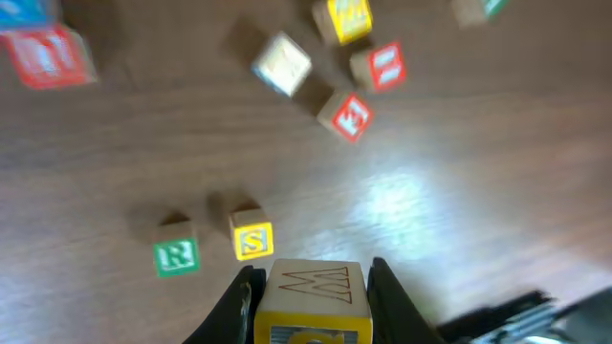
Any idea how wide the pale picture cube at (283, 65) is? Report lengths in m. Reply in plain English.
Somewhere near 0.034 m.
